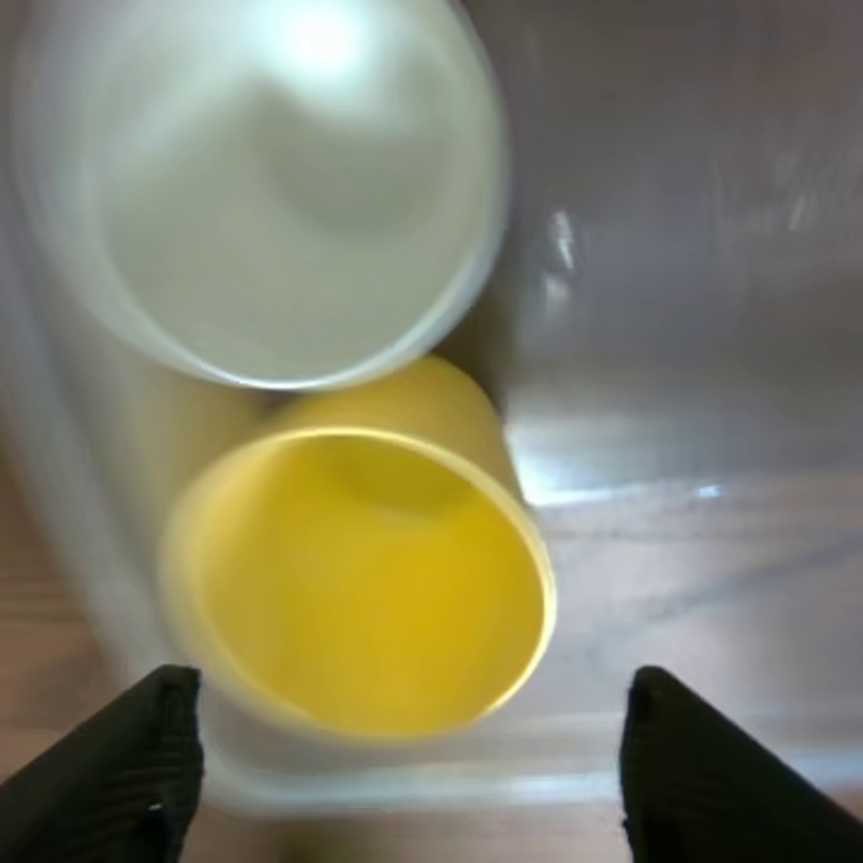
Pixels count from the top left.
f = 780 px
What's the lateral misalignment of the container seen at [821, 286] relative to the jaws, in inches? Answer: Just about 4.4 in right.
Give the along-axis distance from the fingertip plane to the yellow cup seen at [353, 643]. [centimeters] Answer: 6.9 cm forward.
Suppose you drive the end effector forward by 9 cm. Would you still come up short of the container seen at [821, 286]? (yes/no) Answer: yes
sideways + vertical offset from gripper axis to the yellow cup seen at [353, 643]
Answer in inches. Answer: It's 0.4 in left and 2.0 in down in the gripper's frame.
